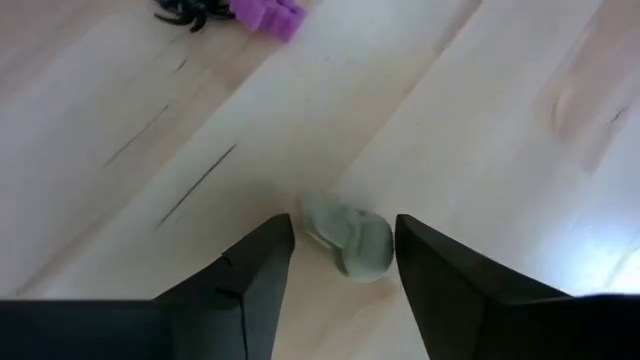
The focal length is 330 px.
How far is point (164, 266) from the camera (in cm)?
9.6
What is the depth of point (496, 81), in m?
0.13
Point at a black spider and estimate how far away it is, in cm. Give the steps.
Location: (190, 15)
Edges: (155, 16), (234, 16)
Size in the image = 234 - 155 = 79 px
True size ≈ 2.4 cm
Depth = focal length × true size / size in the image = 330 × 2.4 / 79 = 10.0 cm
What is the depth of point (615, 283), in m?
0.14
